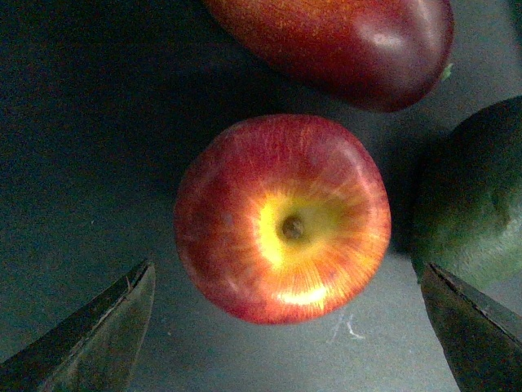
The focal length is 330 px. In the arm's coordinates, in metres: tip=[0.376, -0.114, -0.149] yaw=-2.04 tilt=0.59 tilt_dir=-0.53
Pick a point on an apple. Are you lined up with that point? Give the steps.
Apple: pixel (282, 219)
Where the gripper would land: (285, 272)
Offset right in the picture ≈ -0.001 m
Offset up in the picture ≈ 0.016 m
Picture right, in the arm's axes = (cos(yaw), sin(yaw)) = (cos(-2.04), sin(-2.04)) = (-0.452, -0.892)
Picture up, in the arm's axes = (-sin(yaw), cos(yaw)) = (0.892, -0.452)
Move = offset right * picture right + offset up * picture up = -0.001 * (-0.452, -0.892) + 0.016 * (0.892, -0.452) = (0.015, -0.006) m
Goal = tip + move = (0.376, -0.114) + (0.015, -0.006) = (0.391, -0.120) m
Distance to move = sqrt(0.015^2 + (-0.006)^2) = 0.016 m
Lined up (within 0.02 m)? 0.016 < 0.02, so yes
